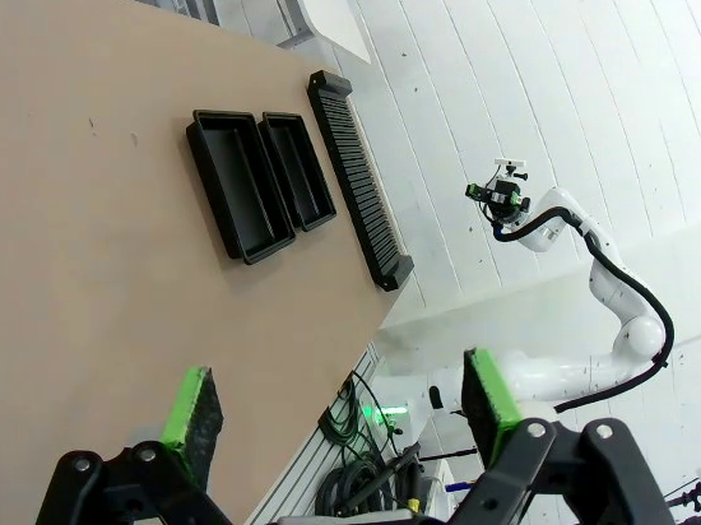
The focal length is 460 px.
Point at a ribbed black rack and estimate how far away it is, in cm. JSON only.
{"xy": [389, 266], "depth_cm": 97.0}
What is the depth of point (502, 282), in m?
2.045
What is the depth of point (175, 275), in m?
0.432
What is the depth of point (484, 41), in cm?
188.2
